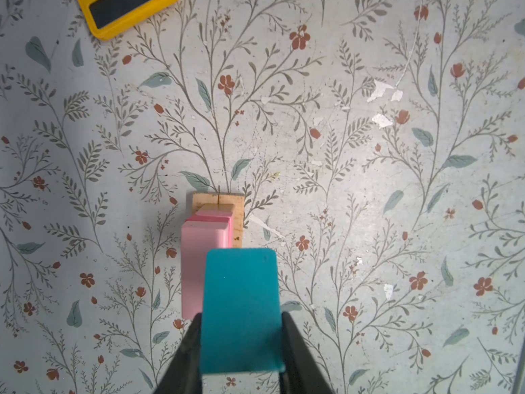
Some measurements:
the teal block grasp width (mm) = 29
